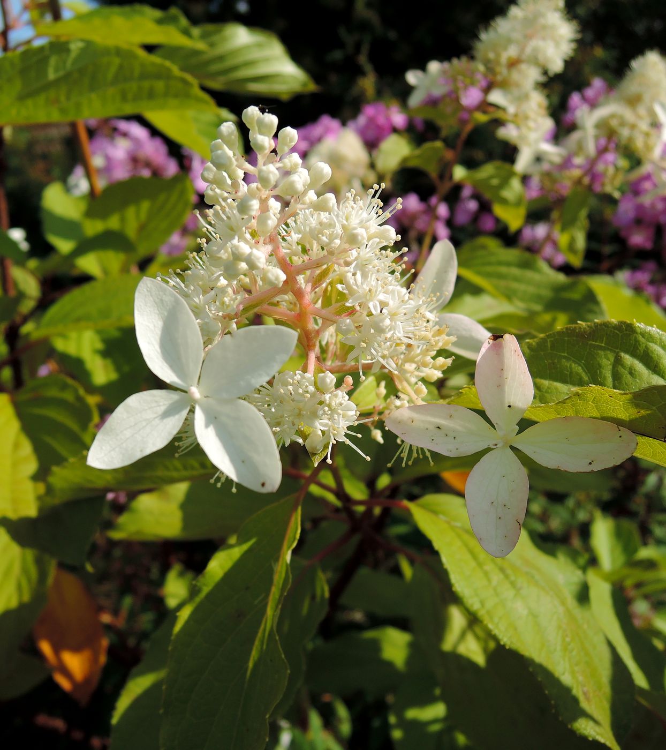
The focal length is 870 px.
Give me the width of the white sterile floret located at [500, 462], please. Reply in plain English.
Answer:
3.8 cm wide.
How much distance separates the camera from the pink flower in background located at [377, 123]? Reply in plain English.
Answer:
Roughly 34.0 cm from the viewpoint.
